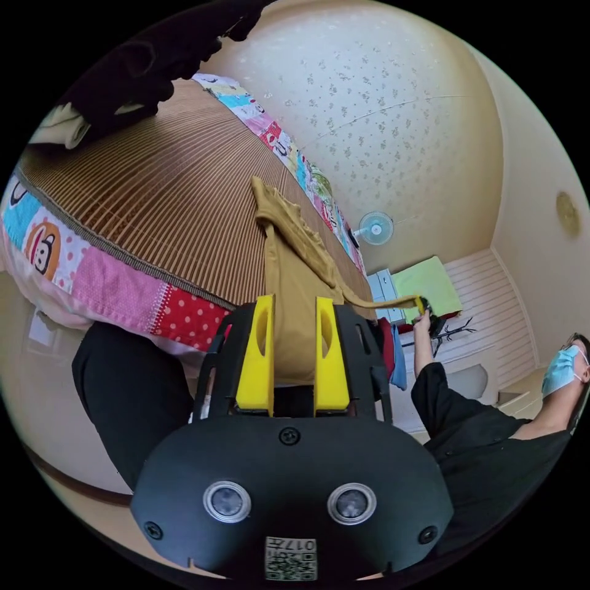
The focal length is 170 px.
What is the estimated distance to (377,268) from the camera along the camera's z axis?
94.58 inches

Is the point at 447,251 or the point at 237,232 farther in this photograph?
the point at 447,251

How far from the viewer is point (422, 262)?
7.226 feet

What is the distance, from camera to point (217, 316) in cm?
22.9

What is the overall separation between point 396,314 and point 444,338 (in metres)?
0.851

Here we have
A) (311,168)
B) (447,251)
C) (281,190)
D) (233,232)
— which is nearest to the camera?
(233,232)

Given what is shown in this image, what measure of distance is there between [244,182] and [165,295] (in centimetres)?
36.2

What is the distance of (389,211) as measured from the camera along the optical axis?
63.42 inches

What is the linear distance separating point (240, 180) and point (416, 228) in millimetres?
2234

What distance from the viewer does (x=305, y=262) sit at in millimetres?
509

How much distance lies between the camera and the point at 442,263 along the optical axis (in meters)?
2.245

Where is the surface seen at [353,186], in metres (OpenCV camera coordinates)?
(0.539, -1.089, 1.406)

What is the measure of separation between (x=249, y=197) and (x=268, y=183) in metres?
0.187

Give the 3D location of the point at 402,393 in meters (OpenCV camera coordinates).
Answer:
(1.437, 1.270, 1.910)

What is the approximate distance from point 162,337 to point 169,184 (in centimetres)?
24.3

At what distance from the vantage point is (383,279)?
234.7 centimetres

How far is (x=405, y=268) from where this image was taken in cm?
237.1

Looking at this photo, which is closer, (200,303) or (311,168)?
(200,303)

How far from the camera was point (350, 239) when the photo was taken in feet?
5.049

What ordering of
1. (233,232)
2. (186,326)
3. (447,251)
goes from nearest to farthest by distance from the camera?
(186,326) → (233,232) → (447,251)

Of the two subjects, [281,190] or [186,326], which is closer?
[186,326]

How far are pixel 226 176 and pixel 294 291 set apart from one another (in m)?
0.323

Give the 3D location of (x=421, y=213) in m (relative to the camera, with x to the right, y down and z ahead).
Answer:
(1.466, -1.020, 1.580)
